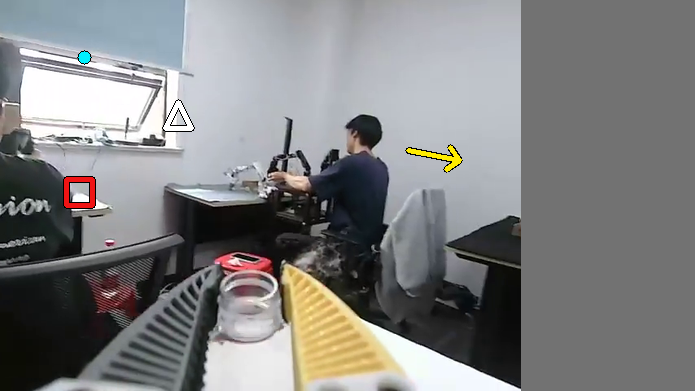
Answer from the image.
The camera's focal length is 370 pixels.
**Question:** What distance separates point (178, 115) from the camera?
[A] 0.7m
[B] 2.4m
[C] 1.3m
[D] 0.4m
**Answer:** [B] 2.4m

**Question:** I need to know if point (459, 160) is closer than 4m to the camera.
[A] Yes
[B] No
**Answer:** [A] Yes

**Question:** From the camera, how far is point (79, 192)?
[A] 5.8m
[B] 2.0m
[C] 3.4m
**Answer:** [B] 2.0m

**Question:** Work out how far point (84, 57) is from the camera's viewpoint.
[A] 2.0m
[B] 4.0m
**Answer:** [A] 2.0m

